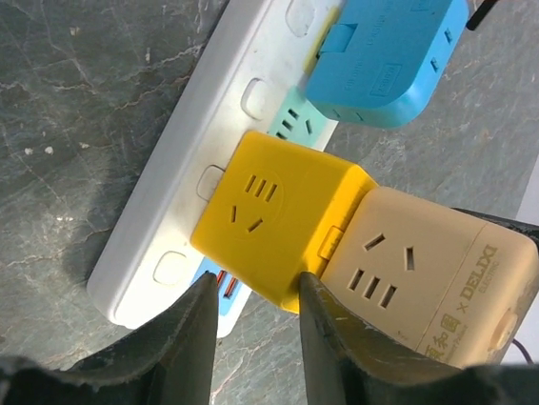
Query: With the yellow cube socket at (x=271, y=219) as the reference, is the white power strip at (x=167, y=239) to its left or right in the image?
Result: Left.
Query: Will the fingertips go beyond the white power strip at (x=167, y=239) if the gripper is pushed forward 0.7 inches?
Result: No.
